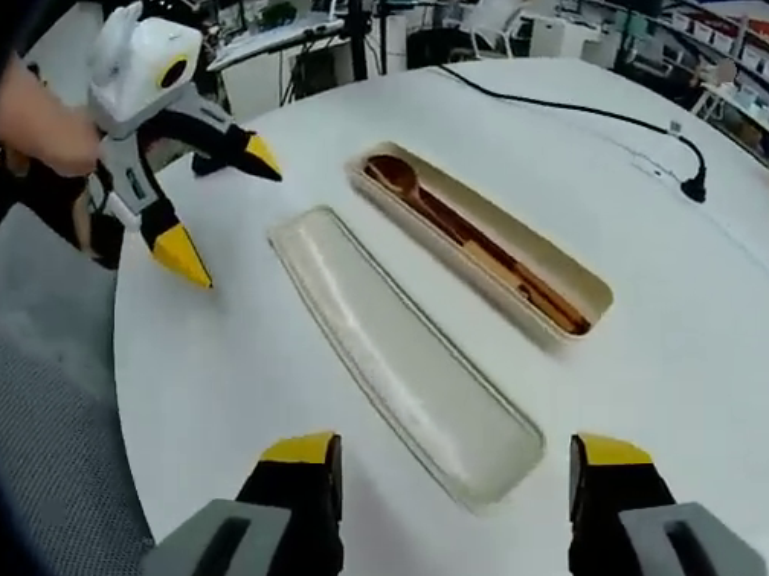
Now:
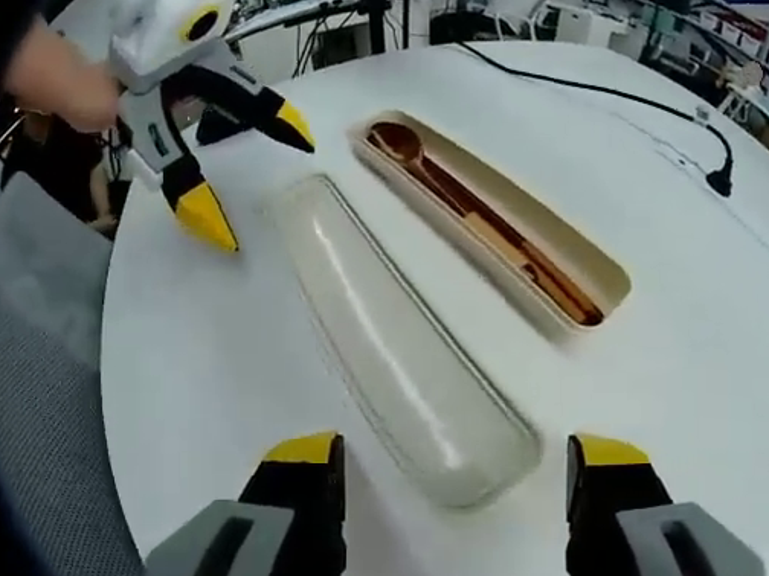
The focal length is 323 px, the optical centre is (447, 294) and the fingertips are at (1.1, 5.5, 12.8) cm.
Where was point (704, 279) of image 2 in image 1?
[681, 284]
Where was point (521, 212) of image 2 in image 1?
[511, 236]
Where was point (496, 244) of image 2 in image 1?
[492, 268]
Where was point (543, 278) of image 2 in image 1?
[536, 295]
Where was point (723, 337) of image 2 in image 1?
[702, 336]
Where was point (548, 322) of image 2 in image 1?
[541, 333]
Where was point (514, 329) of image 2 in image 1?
[513, 342]
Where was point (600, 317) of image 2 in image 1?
[587, 326]
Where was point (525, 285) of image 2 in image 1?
[518, 302]
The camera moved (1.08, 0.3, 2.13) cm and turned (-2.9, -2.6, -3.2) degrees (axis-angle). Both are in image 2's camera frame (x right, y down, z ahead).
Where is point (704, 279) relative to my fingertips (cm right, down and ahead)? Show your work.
Same point in image 1: (681, 284)
Lens distortion: too large to triangulate
Estimated depth ≈ 18.7 cm
Right of the camera ≈ 19.3 cm
Down from the camera ≈ -1.1 cm
Offset = (right, down, depth) - fingertips = (19.3, -1.1, 18.7) - (1.1, 5.5, 12.8) = (18.2, -6.6, 5.9) cm
If I closed now, would that point be between the fingertips? no
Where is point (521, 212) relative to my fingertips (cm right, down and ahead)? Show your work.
Same point in image 1: (511, 236)
Lens distortion: too large to triangulate
Estimated depth ≈ 19.1 cm
Right of the camera ≈ 4.5 cm
Down from the camera ≈ -5.1 cm
Offset = (right, down, depth) - fingertips = (4.5, -5.1, 19.1) - (1.1, 5.5, 12.8) = (3.4, -10.6, 6.3) cm
If I closed now, would that point be between the fingertips? no
